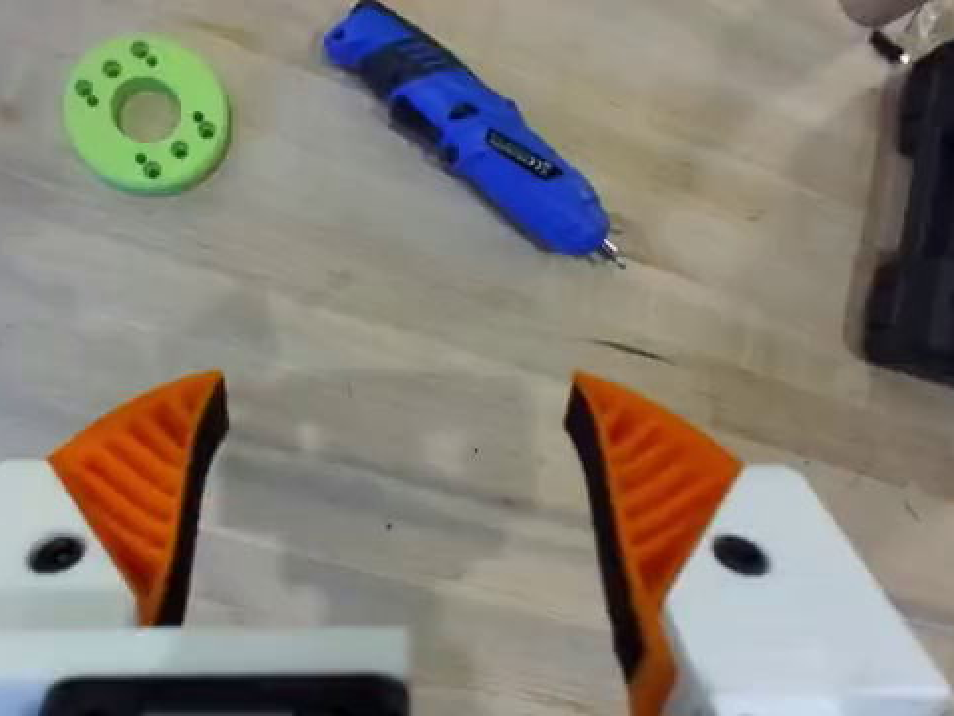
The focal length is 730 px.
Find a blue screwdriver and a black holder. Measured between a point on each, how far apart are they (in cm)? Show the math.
Blue screwdriver: at (472, 128), depth ~ 43.7 cm
Black holder: at (949, 221), depth ~ 50.8 cm
Difference across the image ~ 34.6 cm
Depth difference = 50.8 - 43.7 = 7.1 cm
Distance = sqrt(difference across the image**2 + depth difference**2) = sqrt(34.6**2 + 7.1**2) = 35.3 cm
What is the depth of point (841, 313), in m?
0.54
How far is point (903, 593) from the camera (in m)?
0.54
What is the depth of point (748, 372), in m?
0.52
